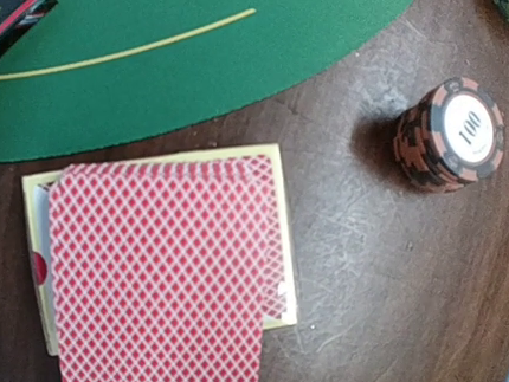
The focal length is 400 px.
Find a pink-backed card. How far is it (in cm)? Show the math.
Position in the image: (159, 245)
Edges: (55, 310), (267, 301)
Span in the image = sqrt((267 - 55)^2 + (310 - 301)^2) = 212 px
Real span: about 6.5 cm
Depth = focal length * real span / span in the image = 400 * 6.5 / 212 = 12.3 cm
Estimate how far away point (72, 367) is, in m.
0.12
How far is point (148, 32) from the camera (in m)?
0.15
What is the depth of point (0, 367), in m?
0.15
